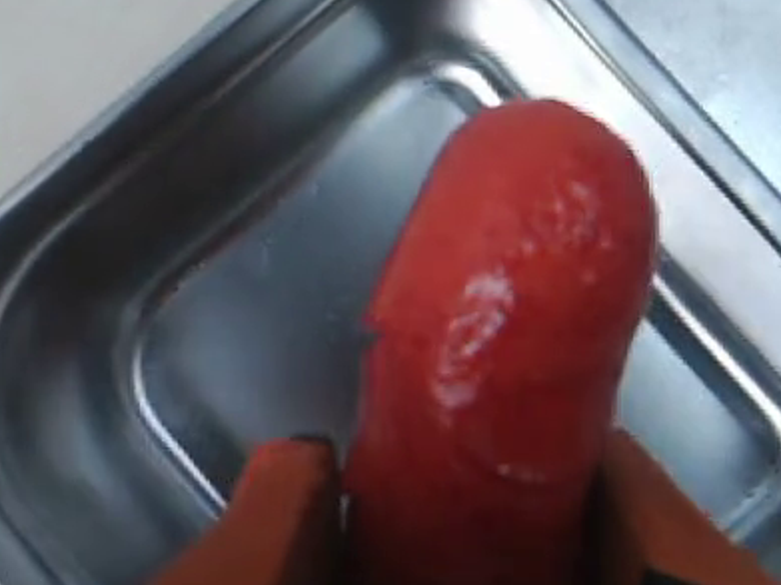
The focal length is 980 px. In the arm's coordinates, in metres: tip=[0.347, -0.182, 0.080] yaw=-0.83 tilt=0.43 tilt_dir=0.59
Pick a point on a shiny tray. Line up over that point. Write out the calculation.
Shiny tray: at (28, 414)
Going straight down, the gripper lands at: (460, 510)
Offset right in the picture ≈ -0.068 m
Offset up in the picture ≈ 0.006 m
Picture right, in the arm's axes = (cos(yaw), sin(yaw)) = (cos(-0.83), sin(-0.83)) = (0.675, -0.738)
Picture up, in the arm's axes = (-sin(yaw), cos(yaw)) = (0.738, 0.675)
Move = offset right × picture right + offset up × picture up = -0.068 × (0.675, -0.738) + 0.006 × (0.738, 0.675) = (-0.041, 0.054) m
Target = tip + move = (0.347, -0.182) + (-0.041, 0.054) = (0.306, -0.128) m
Length of the move = √((-0.041)² + 0.054²) = 0.068 m
Lined up before the move (within 0.02 m)? 0.068 ≥ 0.02, so no
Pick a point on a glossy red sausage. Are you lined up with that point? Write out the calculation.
Glossy red sausage: at (500, 392)
Going straight down, the gripper lands at: (460, 510)
Offset right in the picture ≈ 0.001 m
Offset up in the picture ≈ 0.016 m
Picture right, in the arm's axes = (cos(yaw), sin(yaw)) = (cos(-0.83), sin(-0.83)) = (0.675, -0.738)
Picture up, in the arm's axes = (-sin(yaw), cos(yaw)) = (0.738, 0.675)
Move = offset right × picture right + offset up × picture up = 0.001 × (0.675, -0.738) + 0.016 × (0.738, 0.675) = (0.012, 0.010) m
Target = tip + move = (0.347, -0.182) + (0.012, 0.010) = (0.359, -0.172) m
Length of the move = √(0.012² + 0.010²) = 0.016 m
Lined up (within 0.02 m)? 0.016 < 0.02, so yes
